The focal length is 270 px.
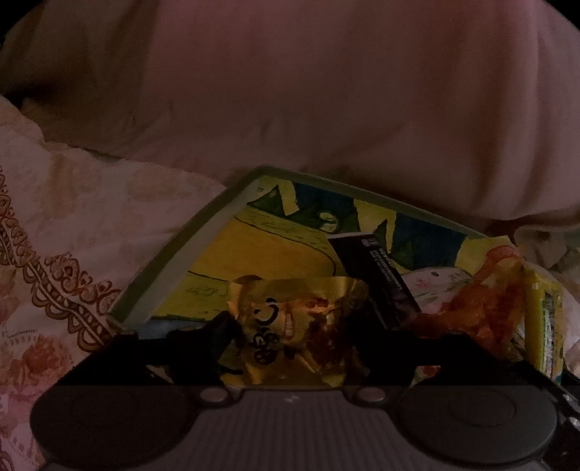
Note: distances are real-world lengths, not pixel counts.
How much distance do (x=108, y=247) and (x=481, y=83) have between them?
43.9 centimetres

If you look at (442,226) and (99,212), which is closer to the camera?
(99,212)

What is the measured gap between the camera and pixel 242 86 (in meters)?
0.367

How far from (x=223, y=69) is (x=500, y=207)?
0.462m

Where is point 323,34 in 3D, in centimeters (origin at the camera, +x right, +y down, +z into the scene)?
(4.5, -32.1, 30.1)

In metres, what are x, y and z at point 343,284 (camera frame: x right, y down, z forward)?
(0.025, 0.017, 0.133)

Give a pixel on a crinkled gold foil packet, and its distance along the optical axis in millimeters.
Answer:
[290,326], 125 millimeters

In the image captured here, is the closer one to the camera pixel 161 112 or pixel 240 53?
pixel 240 53

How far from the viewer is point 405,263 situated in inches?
10.26

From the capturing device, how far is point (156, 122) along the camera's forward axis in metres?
0.415

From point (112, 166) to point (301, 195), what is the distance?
251 mm

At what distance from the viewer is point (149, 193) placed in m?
0.258

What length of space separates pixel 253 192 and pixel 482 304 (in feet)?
0.839

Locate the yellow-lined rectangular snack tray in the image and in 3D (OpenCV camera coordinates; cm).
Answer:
[174,250], at (-8.9, 0.0, 18.8)

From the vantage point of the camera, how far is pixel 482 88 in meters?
0.222

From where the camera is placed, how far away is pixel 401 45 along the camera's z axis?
26.9cm

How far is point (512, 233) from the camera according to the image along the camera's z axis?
0.303 meters

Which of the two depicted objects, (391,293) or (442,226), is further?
(442,226)

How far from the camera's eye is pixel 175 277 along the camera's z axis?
18.8cm
